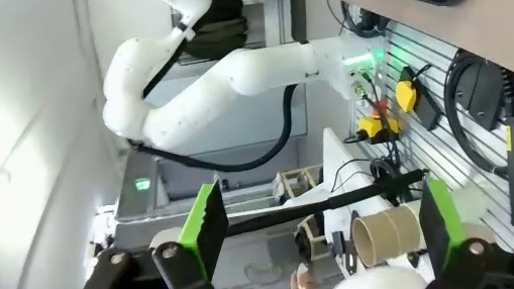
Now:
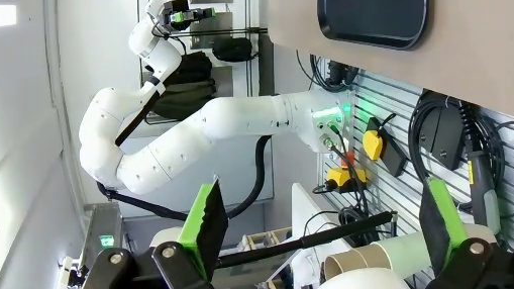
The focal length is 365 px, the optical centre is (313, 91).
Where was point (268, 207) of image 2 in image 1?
[301, 143]
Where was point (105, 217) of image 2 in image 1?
[140, 161]
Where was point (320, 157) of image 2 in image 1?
[352, 104]
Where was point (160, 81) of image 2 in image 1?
[188, 26]
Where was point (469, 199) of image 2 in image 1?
[505, 163]
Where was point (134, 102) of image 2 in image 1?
[162, 51]
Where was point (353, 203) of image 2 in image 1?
[385, 153]
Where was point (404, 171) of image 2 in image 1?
[438, 125]
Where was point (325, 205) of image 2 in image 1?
[357, 153]
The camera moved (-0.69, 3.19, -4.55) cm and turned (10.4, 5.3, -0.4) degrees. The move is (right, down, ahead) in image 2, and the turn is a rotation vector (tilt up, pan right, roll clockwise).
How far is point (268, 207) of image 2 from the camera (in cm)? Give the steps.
In image 1: (301, 143)
Lens distortion: small
Corrected for the turn = (301, 143) rotated by (-10.4, -5.3, 0.4) degrees = (265, 214)
Disparity in y = 214 - 207 = 7 px, too small to triangulate
Estimated depth ≈ 490.2 cm
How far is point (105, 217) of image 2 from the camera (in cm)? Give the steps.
In image 1: (140, 161)
Lens distortion: too large to triangulate
Estimated depth ≈ 413.8 cm
